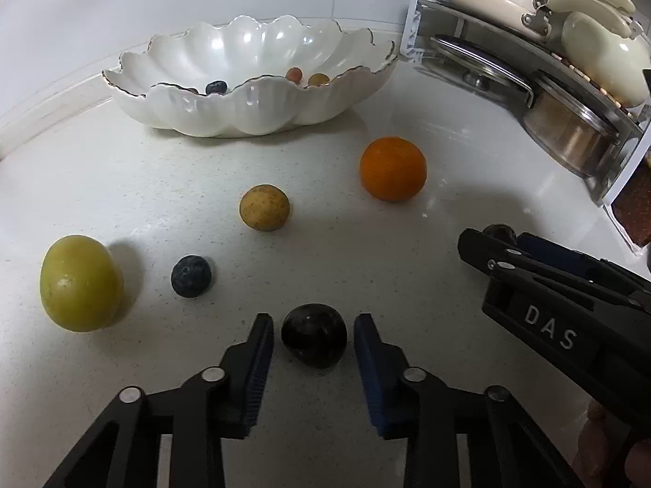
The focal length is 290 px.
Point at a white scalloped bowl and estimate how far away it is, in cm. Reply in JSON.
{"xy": [252, 109], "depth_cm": 16.1}
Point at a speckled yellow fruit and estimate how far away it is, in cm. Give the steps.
Location: (264, 207)
Opposite edges: (239, 208), (290, 208)
Span in the image = 290 - 239 = 51 px
True span ≈ 2.8 cm
Depth = focal length * true span / span in the image = 290 * 2.8 / 51 = 15.9 cm
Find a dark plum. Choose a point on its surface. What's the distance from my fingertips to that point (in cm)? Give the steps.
Where the fingertips would meet: pixel (312, 322), depth ≈ 13.1 cm
Dark plum: pixel (314, 335), depth ≈ 10.5 cm
Ahead = object depth - fingertip depth = 10.5 - 13.1 = -2.6 cm
Right of the fingertips ≈ 0.1 cm
Down from the fingertips ≈ -0.2 cm
Distance = sqrt(ahead^2 + right^2 + down^2) = sqrt((-2.6)^2 + 0.1^2 + (-0.2)^2) = 2.6 cm
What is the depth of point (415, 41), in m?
0.367
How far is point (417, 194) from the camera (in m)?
0.192
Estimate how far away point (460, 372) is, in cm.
12.0
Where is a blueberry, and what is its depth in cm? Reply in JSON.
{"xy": [191, 275], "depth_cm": 12.9}
